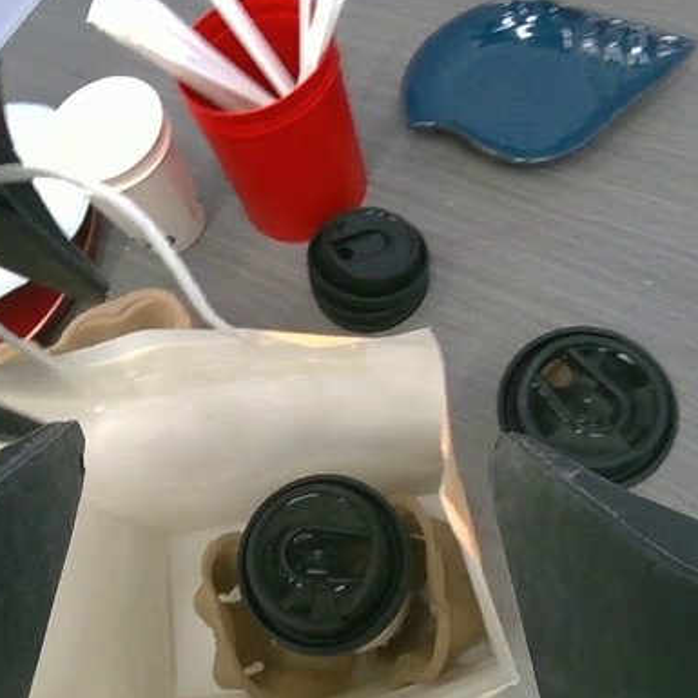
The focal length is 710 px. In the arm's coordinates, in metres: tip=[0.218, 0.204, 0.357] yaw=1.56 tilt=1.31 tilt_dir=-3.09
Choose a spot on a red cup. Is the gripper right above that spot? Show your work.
Red cup: pixel (287, 153)
Spot straight below the gripper: (396, 582)
Offset right in the image ~ -0.058 m
Offset up in the image ~ 0.280 m
Image right, in the arm's axes = (cos(yaw), sin(yaw)) = (cos(1.56), sin(1.56)) = (0.011, 1.000)
Image up, in the arm's axes = (-sin(yaw), cos(yaw)) = (-1.000, 0.011)
Move = offset right * image right + offset up * image up = -0.058 * (0.011, 1.000) + 0.280 * (-1.000, 0.011) = (-0.281, -0.055) m
New position = tip + move = (0.218, 0.204) + (-0.281, -0.055) = (-0.063, 0.149) m
Length of the move = sqrt((-0.281)**2 + (-0.055)**2) = 0.286 m
Lined up (within 0.02 m)? 0.286 >= 0.02, so no
